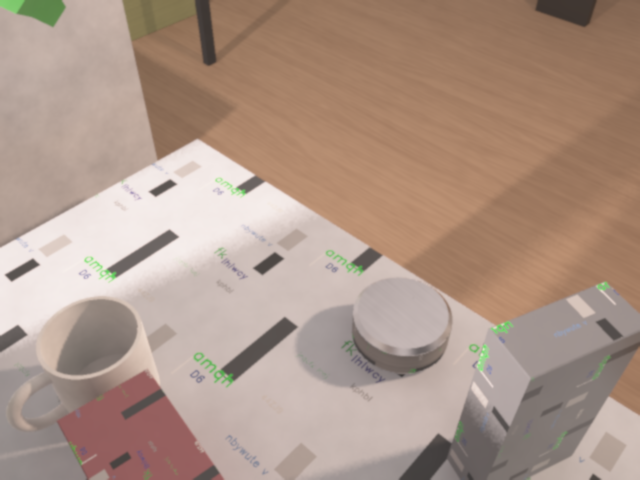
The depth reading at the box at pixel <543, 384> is 35.1 centimetres.
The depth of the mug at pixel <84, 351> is 51.9 centimetres.
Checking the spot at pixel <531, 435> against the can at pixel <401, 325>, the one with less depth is the spot at pixel <531, 435>.
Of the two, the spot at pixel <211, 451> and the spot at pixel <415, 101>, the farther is the spot at pixel <415, 101>.
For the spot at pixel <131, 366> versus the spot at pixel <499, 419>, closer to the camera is the spot at pixel <499, 419>.
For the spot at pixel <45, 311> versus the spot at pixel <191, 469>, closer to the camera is the spot at pixel <191, 469>.
